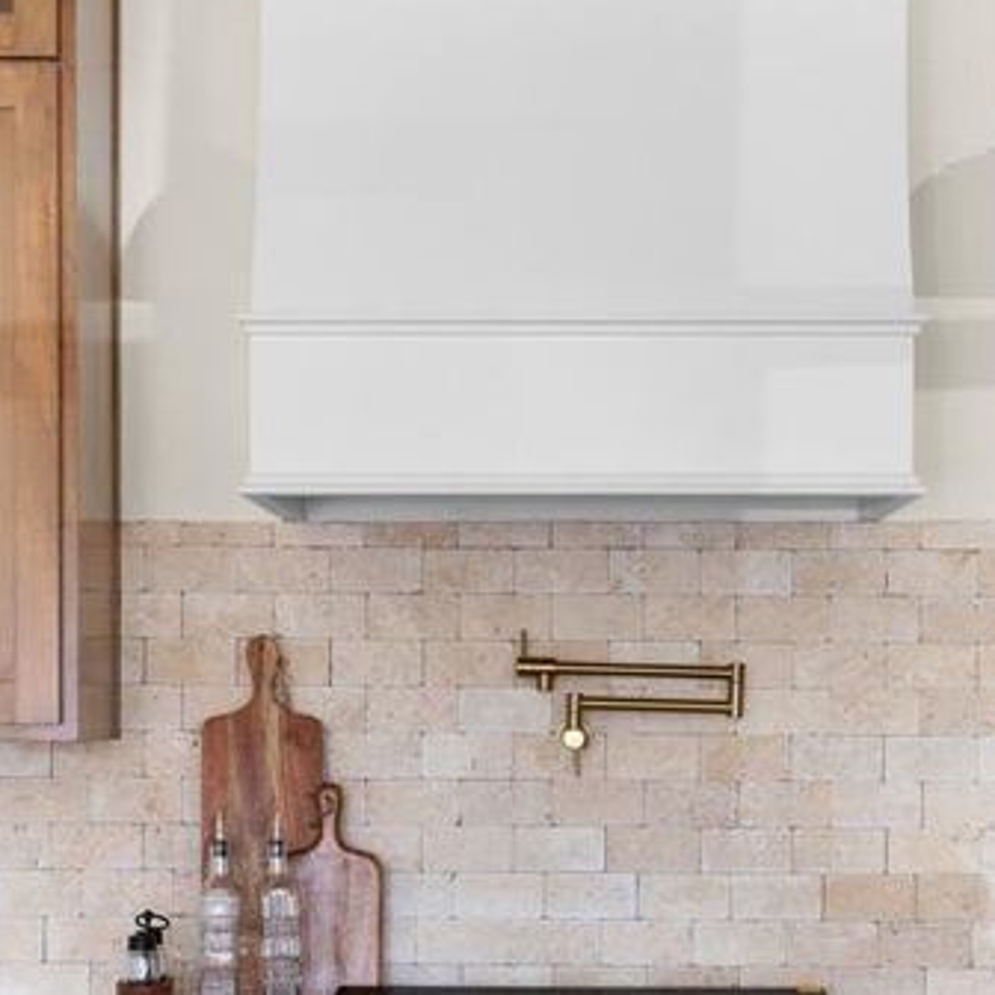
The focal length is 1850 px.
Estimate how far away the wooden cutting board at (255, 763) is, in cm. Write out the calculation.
Edges: (254, 634), (254, 889)
Actual span ~ 37.1 cm
Span in pixels = 889 - 634 = 255 px
Depth = focal length * actual span / span in pixels = 1850 * 37.1 / 255 = 269.2 cm
